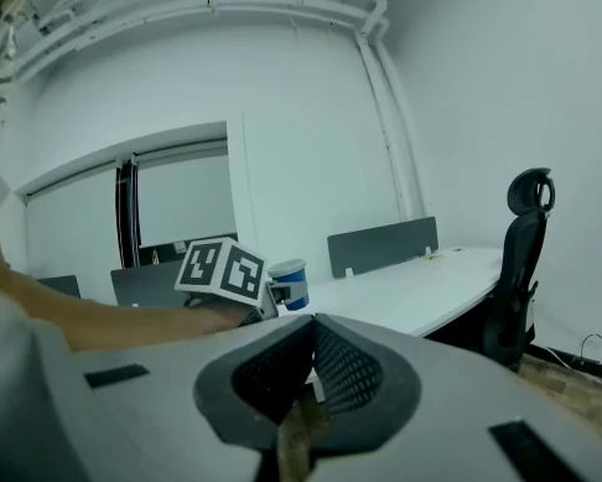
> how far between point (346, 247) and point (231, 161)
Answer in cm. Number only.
81.0
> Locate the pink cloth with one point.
no pink cloth visible
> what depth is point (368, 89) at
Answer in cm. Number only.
114.5
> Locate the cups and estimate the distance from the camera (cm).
(289, 275), 32.7 centimeters
